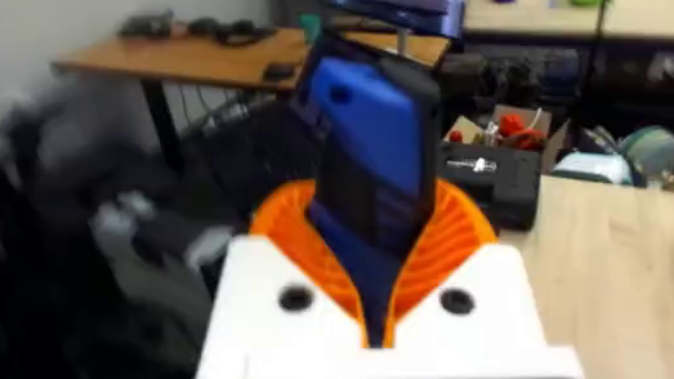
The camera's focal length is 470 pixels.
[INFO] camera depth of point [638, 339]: 542 mm
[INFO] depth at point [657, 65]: 2090 mm
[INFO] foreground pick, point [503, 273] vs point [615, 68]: Point [503, 273]
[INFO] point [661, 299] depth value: 580 mm
